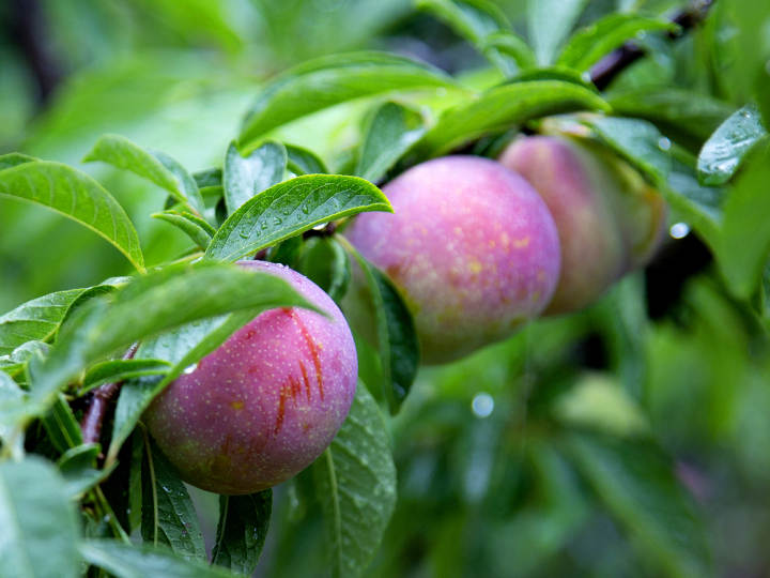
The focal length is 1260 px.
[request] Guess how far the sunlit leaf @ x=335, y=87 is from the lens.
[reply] Roughly 38.4 centimetres from the viewpoint.
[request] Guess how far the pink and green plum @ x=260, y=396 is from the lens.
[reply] Roughly 27.9 centimetres from the viewpoint.
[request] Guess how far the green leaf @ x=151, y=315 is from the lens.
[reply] Roughly 23.8 centimetres from the viewpoint.
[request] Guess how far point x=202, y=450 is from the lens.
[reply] Roughly 28.0 centimetres from the viewpoint.
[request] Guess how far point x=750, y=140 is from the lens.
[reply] Roughly 29.7 centimetres from the viewpoint.
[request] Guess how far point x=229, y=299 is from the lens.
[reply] Roughly 23.9 centimetres from the viewpoint.
